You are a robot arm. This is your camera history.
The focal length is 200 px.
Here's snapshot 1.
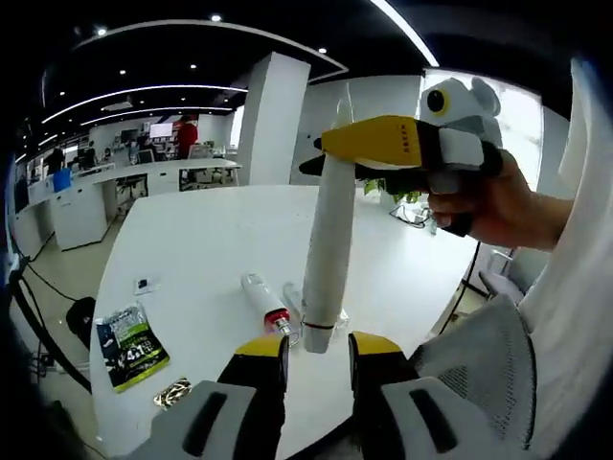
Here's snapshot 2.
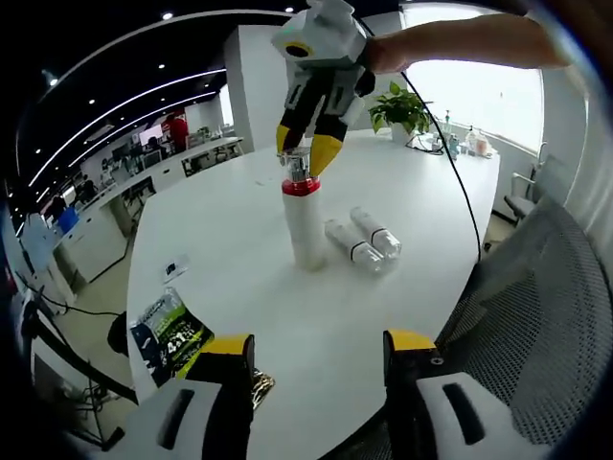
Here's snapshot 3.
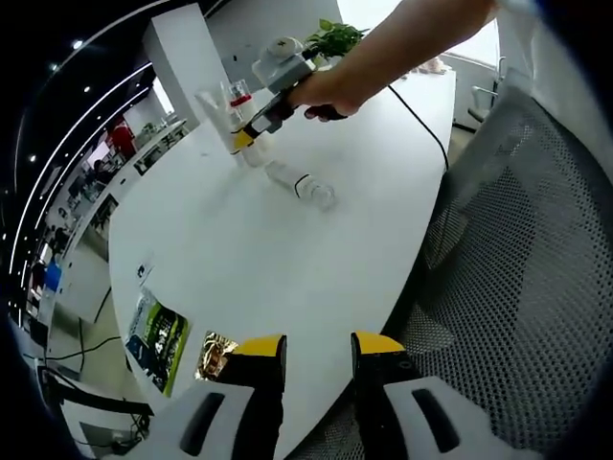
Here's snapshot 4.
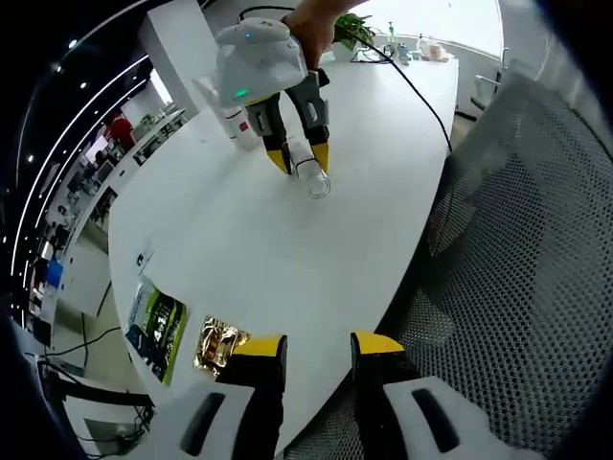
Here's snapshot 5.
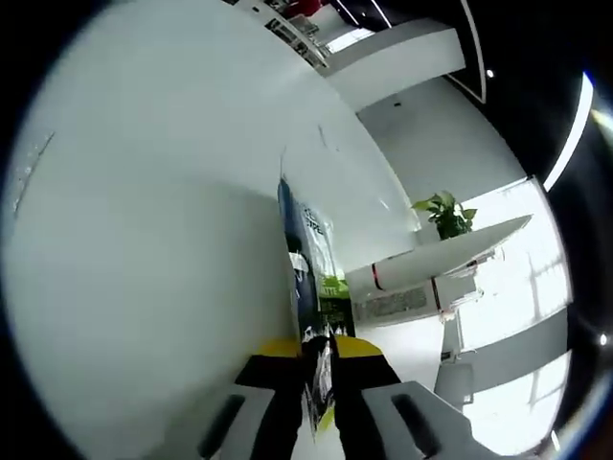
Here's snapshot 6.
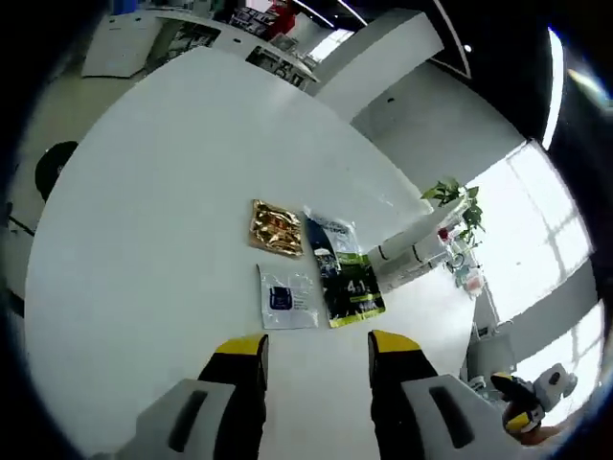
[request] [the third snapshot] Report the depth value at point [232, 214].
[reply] About 11.3 inches.
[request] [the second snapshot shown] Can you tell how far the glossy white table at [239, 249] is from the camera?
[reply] About 13.5 inches.
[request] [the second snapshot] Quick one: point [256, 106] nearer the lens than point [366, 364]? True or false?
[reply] False.
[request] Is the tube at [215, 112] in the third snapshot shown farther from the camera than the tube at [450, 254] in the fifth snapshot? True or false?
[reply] True.
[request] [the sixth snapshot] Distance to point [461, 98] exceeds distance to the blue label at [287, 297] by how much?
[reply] About 61.9 inches.
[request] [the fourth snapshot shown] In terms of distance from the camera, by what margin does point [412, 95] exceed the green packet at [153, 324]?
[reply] About 6.2 inches.
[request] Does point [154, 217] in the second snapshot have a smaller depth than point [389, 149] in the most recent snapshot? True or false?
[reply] True.
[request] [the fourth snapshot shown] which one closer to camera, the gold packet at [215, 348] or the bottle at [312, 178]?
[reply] The gold packet.
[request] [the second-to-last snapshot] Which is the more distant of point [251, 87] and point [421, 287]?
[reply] Point [251, 87].
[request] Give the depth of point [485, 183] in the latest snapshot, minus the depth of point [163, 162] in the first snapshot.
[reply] -20.5 inches.
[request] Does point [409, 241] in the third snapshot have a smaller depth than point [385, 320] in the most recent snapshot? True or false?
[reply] True.
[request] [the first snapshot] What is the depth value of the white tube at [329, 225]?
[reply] About 4.4 inches.
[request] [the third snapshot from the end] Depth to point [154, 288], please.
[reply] About 8.8 inches.
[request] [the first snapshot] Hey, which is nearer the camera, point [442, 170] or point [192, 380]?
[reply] Point [442, 170].
